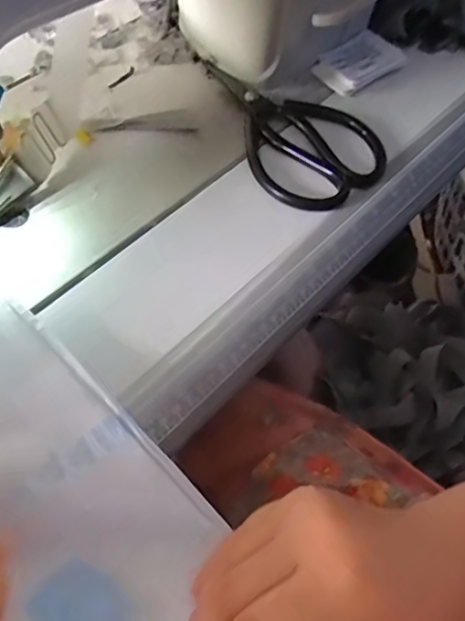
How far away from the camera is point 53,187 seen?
1.290 ft

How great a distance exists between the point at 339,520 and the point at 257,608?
0.05m

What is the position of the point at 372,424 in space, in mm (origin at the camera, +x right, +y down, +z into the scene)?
(167, 136, 657)

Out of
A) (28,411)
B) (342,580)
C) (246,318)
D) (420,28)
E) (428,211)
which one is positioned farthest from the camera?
(428,211)

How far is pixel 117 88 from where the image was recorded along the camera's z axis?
17.50 inches

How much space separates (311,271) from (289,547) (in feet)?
0.69

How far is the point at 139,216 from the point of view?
0.39 meters

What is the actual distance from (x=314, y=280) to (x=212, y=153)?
0.424 ft

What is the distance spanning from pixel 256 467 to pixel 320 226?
20.8 centimetres

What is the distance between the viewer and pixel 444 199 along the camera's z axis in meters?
0.75

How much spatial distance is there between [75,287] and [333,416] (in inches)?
10.98

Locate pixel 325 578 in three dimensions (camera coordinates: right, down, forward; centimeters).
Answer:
(3.5, 9.9, 20.5)

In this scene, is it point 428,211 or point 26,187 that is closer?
point 26,187

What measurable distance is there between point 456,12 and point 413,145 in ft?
0.54

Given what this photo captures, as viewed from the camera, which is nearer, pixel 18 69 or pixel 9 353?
pixel 9 353

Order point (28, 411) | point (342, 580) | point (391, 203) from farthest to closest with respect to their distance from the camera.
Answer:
point (391, 203)
point (28, 411)
point (342, 580)

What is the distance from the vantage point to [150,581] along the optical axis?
0.823ft

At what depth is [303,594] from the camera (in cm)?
20.4

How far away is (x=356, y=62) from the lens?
468 millimetres

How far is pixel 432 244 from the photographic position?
31.85 inches

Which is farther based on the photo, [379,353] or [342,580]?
[379,353]

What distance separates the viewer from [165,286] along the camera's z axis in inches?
14.29

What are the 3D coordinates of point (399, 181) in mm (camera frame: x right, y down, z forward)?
(131, -101, 427)
